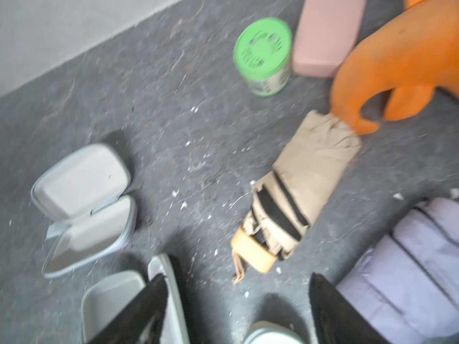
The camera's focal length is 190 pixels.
Is the pink case at 325,35 right or left of the gripper's fingertips from this viewpoint? Format: JSON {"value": "right"}
Which direction, right or left, would a robot push the orange plush toy to get it to the green-lidded jar? Format: JSON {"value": "left"}
Based on this camera view, which vertical direction (down or up) increases the gripper's clearance from the orange plush toy? Format: JSON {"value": "down"}
